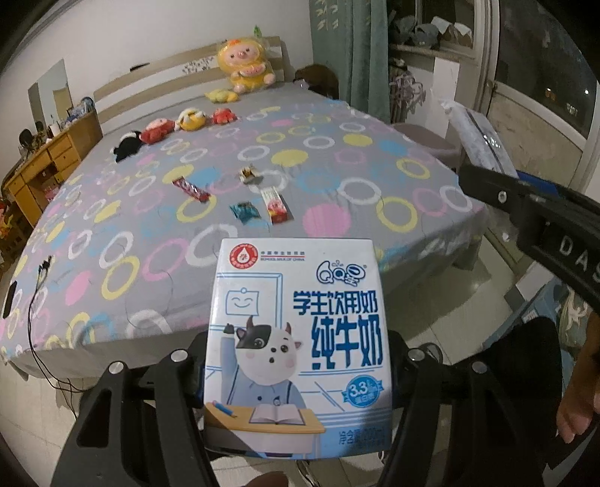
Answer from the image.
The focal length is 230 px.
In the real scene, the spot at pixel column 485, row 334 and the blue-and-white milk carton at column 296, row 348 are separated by 1023 mm, point to point.
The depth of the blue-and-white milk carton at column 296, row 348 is 69 mm.
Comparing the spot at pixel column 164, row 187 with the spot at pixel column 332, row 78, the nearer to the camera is the spot at pixel column 164, row 187.
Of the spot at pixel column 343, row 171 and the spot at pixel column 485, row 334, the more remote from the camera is the spot at pixel column 485, row 334.
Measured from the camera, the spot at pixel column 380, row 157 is 622 mm away.
